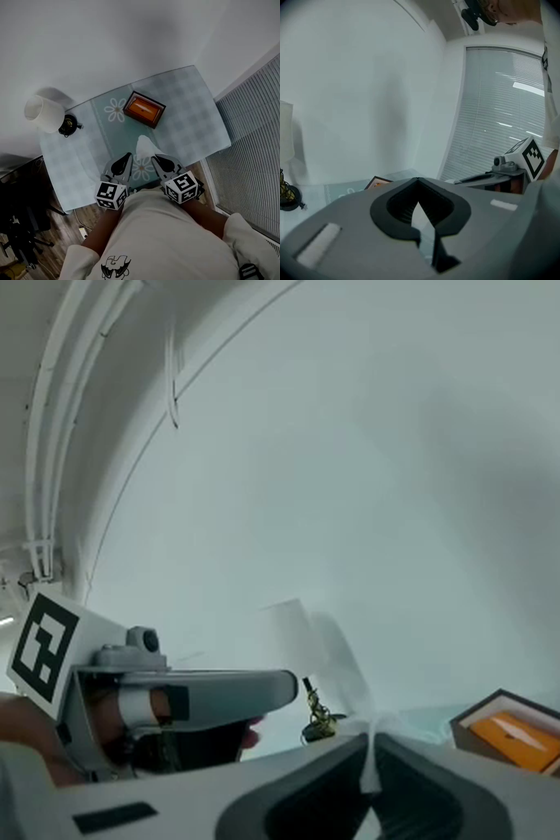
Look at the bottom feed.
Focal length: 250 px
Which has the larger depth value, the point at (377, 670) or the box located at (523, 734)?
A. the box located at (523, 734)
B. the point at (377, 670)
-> B
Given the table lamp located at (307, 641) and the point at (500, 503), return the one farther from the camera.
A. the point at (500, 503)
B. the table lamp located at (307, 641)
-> B
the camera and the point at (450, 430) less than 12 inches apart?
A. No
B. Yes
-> A
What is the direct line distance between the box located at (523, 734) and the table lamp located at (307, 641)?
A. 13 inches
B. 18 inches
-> B
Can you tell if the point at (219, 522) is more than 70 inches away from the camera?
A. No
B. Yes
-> A
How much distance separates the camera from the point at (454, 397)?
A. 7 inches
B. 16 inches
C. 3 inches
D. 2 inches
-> B
